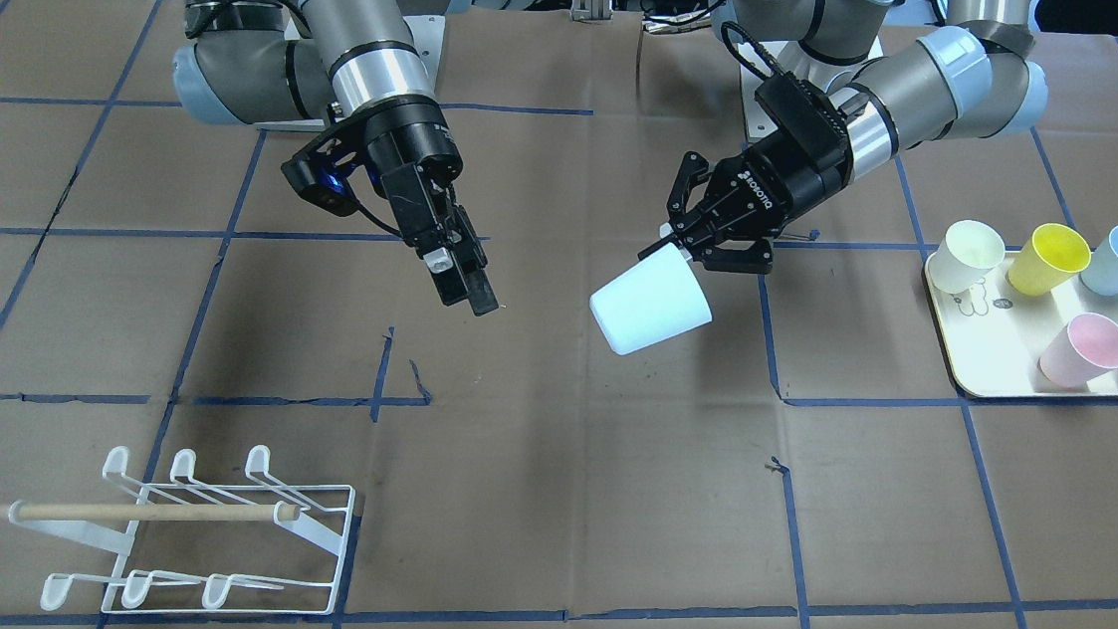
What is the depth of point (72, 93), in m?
1.060
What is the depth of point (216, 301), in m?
0.899
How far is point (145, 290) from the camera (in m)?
0.902
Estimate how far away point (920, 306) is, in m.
0.944
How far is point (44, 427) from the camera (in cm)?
80.2
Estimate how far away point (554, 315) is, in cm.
90.8
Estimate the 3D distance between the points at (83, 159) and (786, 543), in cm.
110.1
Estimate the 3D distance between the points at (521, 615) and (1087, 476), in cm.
68.5
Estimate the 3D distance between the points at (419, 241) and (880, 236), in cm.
71.2
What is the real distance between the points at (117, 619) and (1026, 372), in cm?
108.0
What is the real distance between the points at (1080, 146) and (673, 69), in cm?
66.0
